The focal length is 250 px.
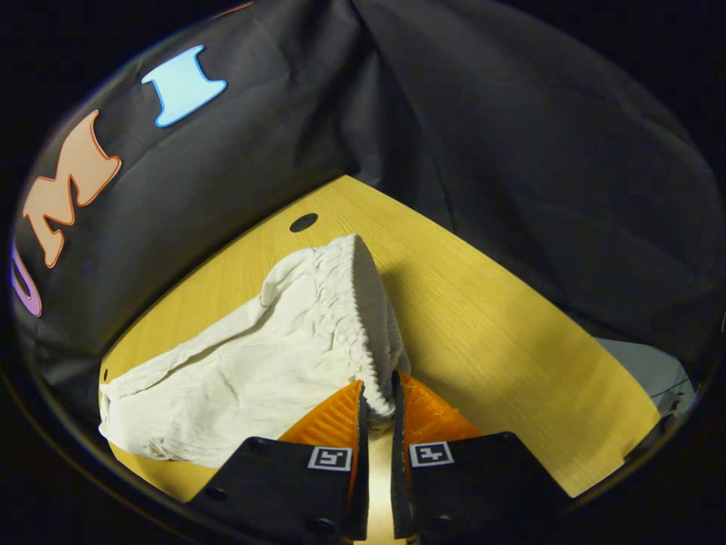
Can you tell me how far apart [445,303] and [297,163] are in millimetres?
446

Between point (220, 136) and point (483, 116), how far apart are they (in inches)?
20.98

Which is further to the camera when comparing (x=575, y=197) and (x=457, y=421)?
(x=575, y=197)

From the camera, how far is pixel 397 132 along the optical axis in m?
0.50

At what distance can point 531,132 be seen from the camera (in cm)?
28.6

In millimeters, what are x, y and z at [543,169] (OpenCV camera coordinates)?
(324, -219, 316)

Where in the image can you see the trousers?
(231, 378)

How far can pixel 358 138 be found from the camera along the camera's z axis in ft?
1.57

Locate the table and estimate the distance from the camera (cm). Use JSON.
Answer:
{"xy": [495, 333], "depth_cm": 15.9}

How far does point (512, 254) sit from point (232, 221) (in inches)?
25.35

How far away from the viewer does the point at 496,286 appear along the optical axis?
0.19 m

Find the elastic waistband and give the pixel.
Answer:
[364,318]

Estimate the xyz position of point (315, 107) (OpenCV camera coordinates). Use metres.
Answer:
(-0.105, -0.394, 0.394)

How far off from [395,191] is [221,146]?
1.390ft

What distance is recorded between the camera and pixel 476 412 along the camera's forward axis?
0.406ft

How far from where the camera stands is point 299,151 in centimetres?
44.1

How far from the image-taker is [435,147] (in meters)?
0.53

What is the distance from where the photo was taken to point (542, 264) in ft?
1.42

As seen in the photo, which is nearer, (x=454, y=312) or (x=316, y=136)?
(x=454, y=312)

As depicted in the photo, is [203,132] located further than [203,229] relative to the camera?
No
